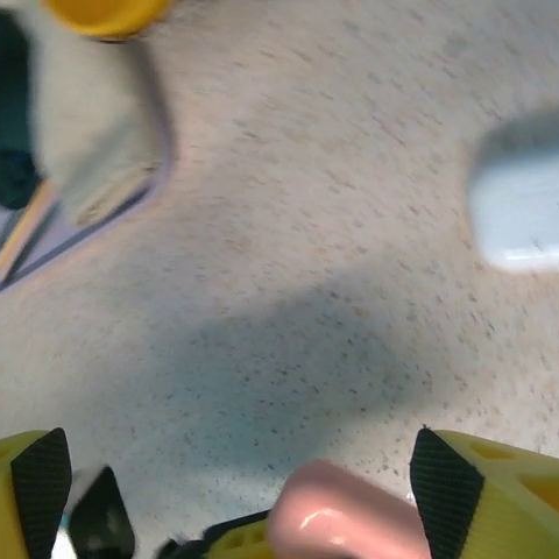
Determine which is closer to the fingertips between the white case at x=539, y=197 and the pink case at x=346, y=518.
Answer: the pink case
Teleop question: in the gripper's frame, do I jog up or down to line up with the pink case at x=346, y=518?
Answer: down
